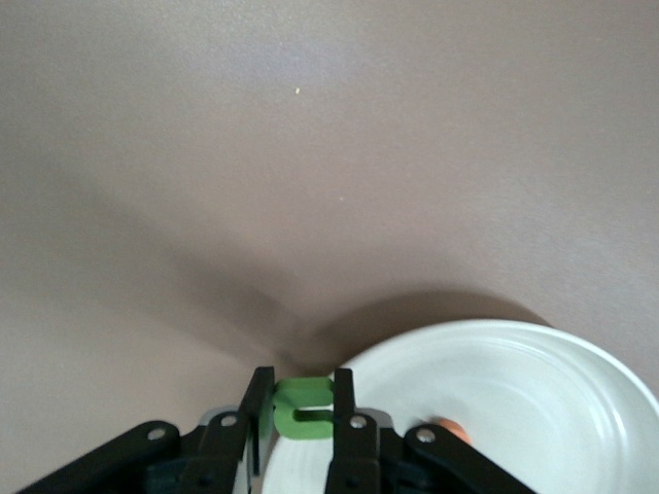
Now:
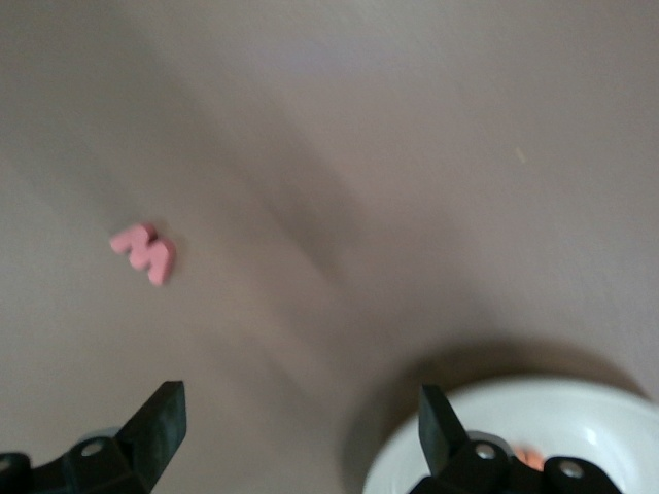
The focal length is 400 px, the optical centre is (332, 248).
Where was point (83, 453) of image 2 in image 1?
on the gripper
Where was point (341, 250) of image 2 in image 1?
[148, 253]
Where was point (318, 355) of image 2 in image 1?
[169, 383]
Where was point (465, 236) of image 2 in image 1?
[275, 195]
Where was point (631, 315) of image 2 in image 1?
[484, 230]
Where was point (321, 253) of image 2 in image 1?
[128, 263]
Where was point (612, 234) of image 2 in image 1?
[427, 147]
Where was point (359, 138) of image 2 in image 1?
[121, 121]
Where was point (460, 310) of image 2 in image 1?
[303, 281]
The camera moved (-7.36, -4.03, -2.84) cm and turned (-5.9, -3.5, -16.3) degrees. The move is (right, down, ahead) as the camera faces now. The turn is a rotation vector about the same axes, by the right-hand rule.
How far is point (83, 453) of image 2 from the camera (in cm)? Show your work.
In image 1: it moves with the camera, so can't triangulate
Estimated depth ≈ 10.2 cm
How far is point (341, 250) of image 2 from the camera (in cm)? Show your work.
In image 1: (148, 253)
Lens distortion: small
Corrected for the turn = (148, 253) rotated by (5.9, 3.5, 16.3) degrees = (186, 165)
Shift in x = 186 − 341 = -155 px
Pixels from centre = 186 − 332 = -146 px
Depth = (focal length × move right − pixels from centre × move ahead) / shift = (400 × (-7.36) − (-146) × (-2.84)) / (-155) = (-2944 − 414.64) / (-155) = -3358.64 / (-155) = 21.7 cm
